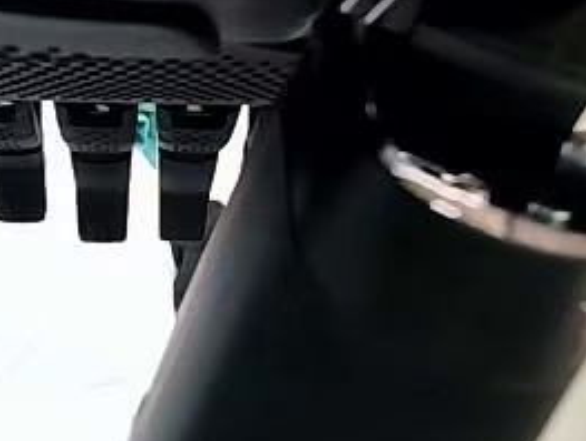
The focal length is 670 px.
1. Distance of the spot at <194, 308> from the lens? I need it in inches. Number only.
2.7
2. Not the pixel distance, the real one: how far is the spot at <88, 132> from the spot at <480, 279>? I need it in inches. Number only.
4.0
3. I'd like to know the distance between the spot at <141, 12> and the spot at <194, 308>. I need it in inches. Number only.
1.2
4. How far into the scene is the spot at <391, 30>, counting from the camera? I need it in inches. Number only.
2.4
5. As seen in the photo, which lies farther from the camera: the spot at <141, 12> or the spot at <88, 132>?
spot at <88, 132>
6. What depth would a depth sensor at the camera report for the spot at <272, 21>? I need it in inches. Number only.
2.5
